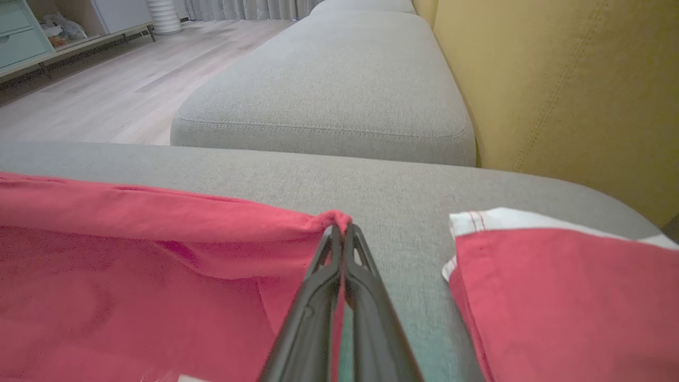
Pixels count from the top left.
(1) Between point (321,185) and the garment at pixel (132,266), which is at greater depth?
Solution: Point (321,185).
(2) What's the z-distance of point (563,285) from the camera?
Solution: 11.6 centimeters.
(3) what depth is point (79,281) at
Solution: 14.8 centimeters.
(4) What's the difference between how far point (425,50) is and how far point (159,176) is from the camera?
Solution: 40.4 centimeters.
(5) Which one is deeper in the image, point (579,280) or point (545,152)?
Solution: Point (545,152).
